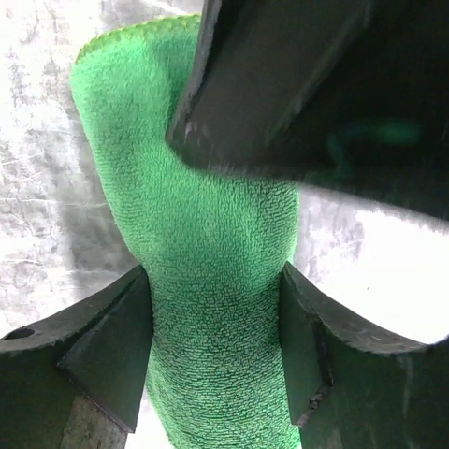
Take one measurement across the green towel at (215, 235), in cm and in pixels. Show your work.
Actual span ≈ 5.6 cm
Edges: (136, 256), (297, 215)
Span in the image = sqrt((297 - 136)^2 + (256 - 215)^2) = 166 px
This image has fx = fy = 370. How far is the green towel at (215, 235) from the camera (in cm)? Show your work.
Distance from the camera = focal length * actual span / span in the image = 370 * 5.6 / 166 = 12.5 cm
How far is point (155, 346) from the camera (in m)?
0.116
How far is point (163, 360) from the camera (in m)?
0.126
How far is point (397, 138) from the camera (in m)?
0.063
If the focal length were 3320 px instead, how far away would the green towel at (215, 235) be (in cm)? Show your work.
Distance from the camera = focal length * actual span / span in the image = 3320 * 5.6 / 166 = 112.0 cm
